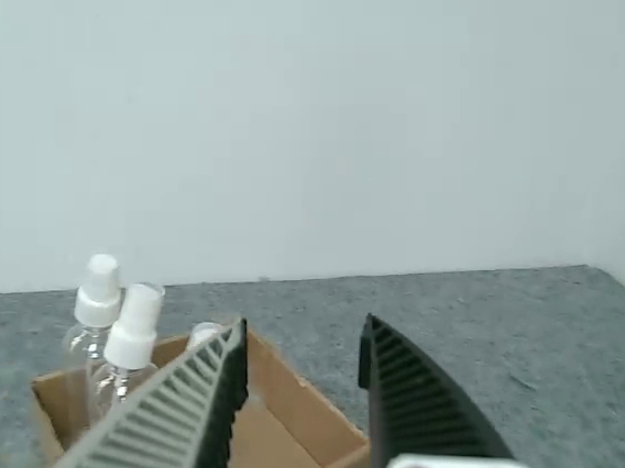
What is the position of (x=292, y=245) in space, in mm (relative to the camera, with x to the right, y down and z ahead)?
(-24, 14, 585)

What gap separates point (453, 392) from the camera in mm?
99

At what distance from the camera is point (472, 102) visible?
598 mm

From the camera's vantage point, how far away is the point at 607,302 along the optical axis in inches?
27.09

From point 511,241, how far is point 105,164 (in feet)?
1.813

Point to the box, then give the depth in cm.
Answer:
[281,431], 37.0 cm

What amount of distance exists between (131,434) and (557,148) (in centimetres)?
71.4

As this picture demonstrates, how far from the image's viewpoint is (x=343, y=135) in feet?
1.808

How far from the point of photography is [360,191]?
590 millimetres

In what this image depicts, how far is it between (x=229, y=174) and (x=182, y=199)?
55 millimetres

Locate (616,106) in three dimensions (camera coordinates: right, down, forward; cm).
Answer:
(41.2, -17.4, 69.0)

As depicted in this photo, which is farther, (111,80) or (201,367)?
(111,80)

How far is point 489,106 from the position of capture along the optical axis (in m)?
0.609

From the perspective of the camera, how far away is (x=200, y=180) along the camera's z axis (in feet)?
1.673

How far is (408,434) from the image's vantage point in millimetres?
89

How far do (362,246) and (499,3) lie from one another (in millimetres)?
309

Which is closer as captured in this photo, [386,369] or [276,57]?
[386,369]
